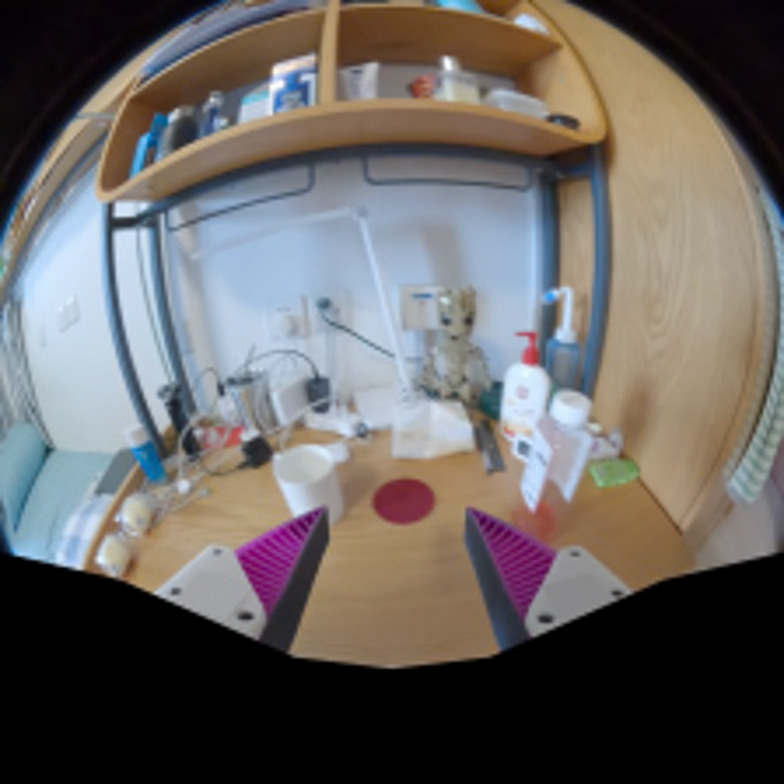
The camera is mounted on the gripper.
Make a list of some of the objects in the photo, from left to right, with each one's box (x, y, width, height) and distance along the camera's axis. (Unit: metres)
- blue tube: [130, 441, 38, 42]; 0.393 m
- black power adapter: [242, 430, 31, 39]; 0.471 m
- white mug: [273, 444, 70, 81]; 0.402 m
- black power adapter: [304, 374, 25, 39]; 0.544 m
- dark red round coaster: [374, 480, 60, 45]; 0.402 m
- white tissue pack: [392, 399, 84, 59]; 0.474 m
- groot figurine: [420, 287, 70, 119]; 0.527 m
- white pump bottle: [500, 332, 50, 130]; 0.439 m
- clear plastic bottle: [511, 392, 81, 150]; 0.257 m
- green packet: [588, 458, 52, 28]; 0.375 m

